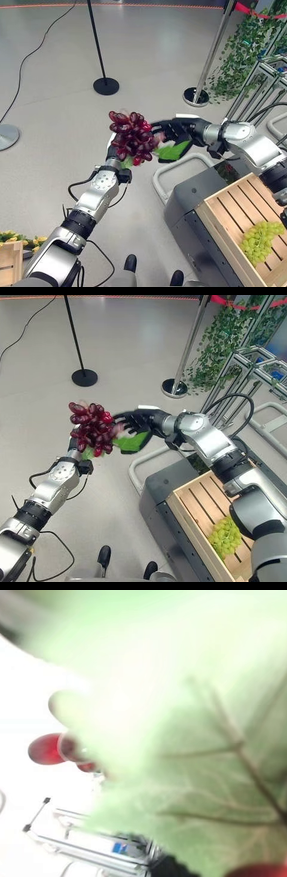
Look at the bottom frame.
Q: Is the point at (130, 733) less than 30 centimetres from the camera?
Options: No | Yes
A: Yes
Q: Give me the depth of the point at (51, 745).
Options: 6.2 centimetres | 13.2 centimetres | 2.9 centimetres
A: 13.2 centimetres
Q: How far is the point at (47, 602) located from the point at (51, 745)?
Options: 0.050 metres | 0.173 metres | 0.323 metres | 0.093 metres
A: 0.093 metres
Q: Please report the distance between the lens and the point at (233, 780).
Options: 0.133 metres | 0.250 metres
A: 0.133 metres
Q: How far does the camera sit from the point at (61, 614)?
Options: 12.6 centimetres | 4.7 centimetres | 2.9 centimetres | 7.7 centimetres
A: 12.6 centimetres
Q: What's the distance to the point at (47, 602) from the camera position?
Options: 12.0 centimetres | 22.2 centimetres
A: 12.0 centimetres
